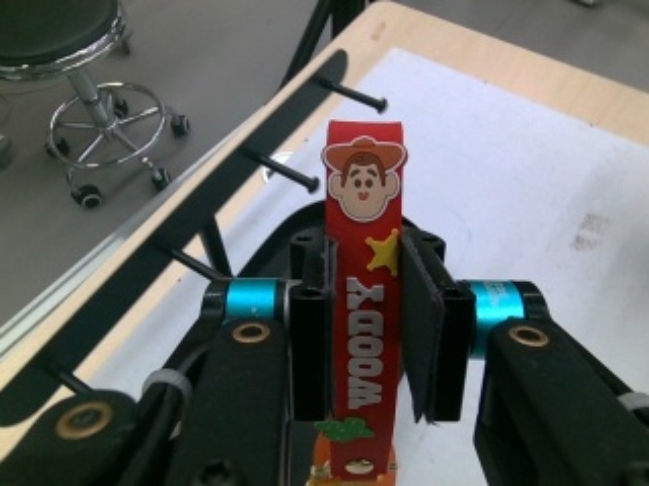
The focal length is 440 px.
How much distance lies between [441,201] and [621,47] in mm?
1621

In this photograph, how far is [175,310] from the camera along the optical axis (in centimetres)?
38.0

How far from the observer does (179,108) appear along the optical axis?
1403 millimetres

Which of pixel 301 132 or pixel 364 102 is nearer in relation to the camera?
pixel 364 102

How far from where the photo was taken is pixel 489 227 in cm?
42.2

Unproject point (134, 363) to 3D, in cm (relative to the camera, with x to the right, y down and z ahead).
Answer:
(-15.4, 9.8, 35.6)

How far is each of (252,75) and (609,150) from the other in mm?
1242

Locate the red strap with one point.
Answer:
(362,343)

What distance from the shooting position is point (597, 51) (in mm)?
1560

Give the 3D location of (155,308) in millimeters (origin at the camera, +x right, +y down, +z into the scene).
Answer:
(-147, 57, 382)

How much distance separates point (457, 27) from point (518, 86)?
0.438 ft

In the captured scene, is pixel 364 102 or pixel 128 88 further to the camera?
pixel 128 88

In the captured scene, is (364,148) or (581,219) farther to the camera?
(581,219)

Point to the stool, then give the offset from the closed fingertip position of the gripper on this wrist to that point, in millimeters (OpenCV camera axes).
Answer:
(43, 35), offset (-568, -422, 751)

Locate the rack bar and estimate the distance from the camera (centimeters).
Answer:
(165, 264), 20.6 centimeters

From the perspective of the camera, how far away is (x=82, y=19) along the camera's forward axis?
89.1cm

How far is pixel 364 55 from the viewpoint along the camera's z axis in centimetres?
58.0

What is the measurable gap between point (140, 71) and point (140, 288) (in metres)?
1.528

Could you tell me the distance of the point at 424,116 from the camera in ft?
1.631

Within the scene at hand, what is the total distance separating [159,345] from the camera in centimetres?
36.4
